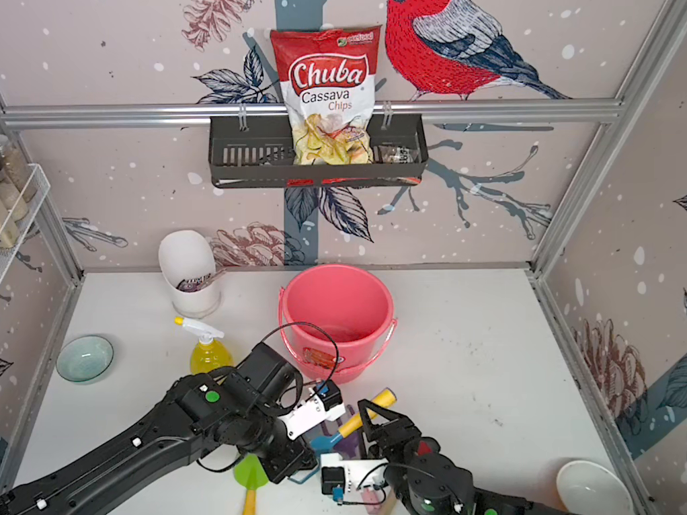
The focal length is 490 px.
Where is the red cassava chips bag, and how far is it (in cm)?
(329, 94), 83.5 cm
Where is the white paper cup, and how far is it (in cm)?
(185, 255), 108.1 cm
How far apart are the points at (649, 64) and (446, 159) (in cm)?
37.1
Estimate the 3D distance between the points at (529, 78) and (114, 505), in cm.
101.1
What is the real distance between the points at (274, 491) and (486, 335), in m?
0.591
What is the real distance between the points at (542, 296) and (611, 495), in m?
0.526
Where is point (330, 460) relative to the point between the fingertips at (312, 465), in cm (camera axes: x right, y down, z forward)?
2.0, -2.8, -6.3
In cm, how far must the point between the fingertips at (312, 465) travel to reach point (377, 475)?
10.2
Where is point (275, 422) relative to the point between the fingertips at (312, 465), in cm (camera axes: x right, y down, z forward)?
-5.5, -8.5, -8.6
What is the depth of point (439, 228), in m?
1.222
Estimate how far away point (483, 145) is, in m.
1.057
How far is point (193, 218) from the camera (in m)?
1.183
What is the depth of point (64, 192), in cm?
110.4
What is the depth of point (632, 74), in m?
0.901
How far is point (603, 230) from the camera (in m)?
1.052
